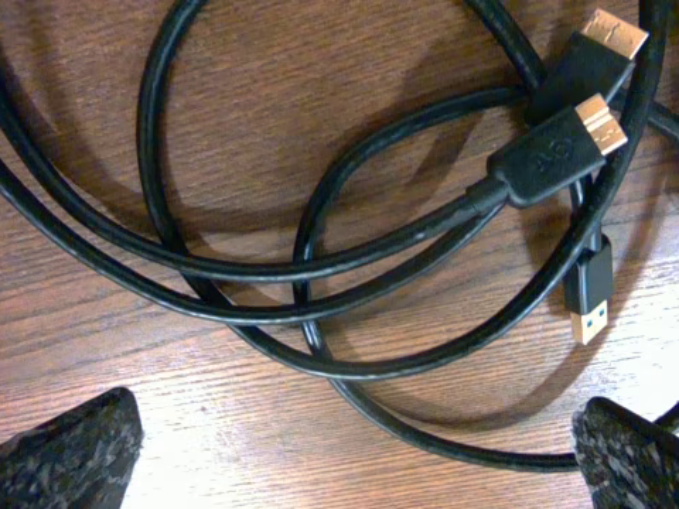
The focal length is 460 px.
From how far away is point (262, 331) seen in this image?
0.143 m

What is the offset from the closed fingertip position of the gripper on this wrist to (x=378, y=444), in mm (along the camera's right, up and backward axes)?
(9, -33, -65)

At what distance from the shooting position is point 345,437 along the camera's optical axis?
0.527 feet

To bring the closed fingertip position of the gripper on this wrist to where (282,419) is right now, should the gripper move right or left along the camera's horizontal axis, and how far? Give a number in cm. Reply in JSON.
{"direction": "left", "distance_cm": 2.5}

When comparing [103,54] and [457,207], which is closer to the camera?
[457,207]

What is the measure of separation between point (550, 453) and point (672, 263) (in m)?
0.076

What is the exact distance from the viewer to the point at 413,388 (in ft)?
0.500

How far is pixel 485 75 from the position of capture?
12.0 cm

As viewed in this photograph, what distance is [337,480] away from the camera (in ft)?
0.546

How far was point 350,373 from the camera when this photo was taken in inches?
5.36

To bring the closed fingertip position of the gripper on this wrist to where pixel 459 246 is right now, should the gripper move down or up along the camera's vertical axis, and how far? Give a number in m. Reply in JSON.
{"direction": "up", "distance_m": 0.036}

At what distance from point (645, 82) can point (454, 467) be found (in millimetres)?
133

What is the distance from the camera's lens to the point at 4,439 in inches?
6.81

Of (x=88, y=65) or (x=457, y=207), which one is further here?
(x=88, y=65)

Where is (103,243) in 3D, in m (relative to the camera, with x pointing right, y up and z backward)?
(-0.072, 0.003, -0.146)

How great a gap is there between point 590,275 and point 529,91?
5.1 cm

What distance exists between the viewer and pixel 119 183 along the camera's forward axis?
13.9 centimetres

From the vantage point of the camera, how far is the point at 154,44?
0.122m

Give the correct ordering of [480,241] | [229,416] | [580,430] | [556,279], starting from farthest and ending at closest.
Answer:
[229,416] > [480,241] > [556,279] > [580,430]

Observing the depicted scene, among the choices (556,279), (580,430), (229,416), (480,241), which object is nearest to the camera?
(580,430)

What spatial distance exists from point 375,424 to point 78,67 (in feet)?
0.451

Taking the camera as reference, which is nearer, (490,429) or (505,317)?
(505,317)

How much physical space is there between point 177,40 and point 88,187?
2.02 inches

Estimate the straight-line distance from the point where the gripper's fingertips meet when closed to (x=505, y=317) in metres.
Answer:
0.050

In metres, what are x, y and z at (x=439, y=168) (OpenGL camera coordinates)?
(0.029, 0.024, -0.129)

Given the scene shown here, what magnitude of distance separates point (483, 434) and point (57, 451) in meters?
0.129

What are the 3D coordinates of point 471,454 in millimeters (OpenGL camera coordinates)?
(44, -67, -149)
